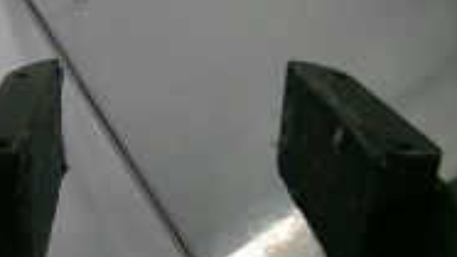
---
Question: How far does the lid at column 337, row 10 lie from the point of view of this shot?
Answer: About 19.1 cm.

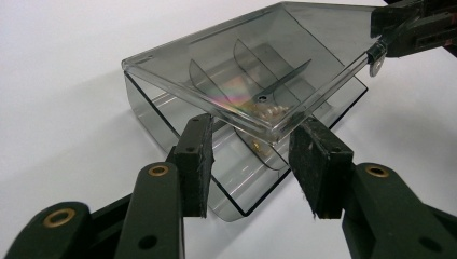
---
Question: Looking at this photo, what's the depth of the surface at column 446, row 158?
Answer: About 28.0 cm.

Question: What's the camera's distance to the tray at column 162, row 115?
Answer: About 14.6 cm.

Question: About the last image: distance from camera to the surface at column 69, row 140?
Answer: About 16.7 cm.

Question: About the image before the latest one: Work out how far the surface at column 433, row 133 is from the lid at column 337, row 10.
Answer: About 5.7 cm.

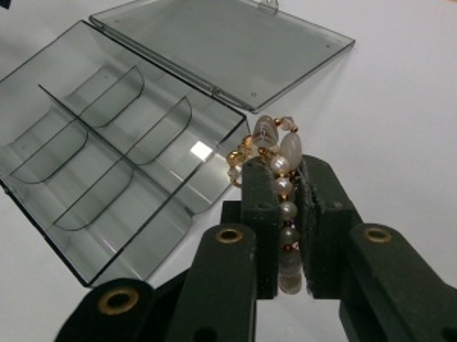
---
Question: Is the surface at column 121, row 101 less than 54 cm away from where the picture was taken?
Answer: Yes.

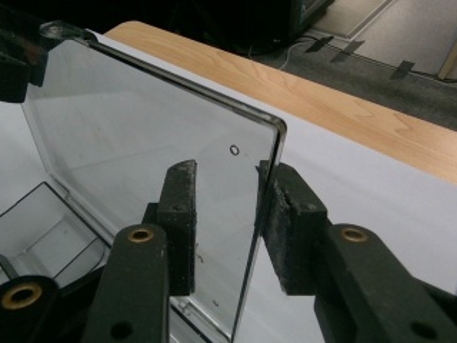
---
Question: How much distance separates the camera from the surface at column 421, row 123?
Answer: About 31.9 cm.

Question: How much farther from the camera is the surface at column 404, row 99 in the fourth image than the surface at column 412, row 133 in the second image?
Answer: 94.7 cm.

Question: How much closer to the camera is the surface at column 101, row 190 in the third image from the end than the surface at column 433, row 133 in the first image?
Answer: 4.9 cm.

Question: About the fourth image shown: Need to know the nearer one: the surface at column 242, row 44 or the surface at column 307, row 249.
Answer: The surface at column 307, row 249.

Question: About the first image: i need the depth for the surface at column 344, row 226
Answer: About 8.2 cm.

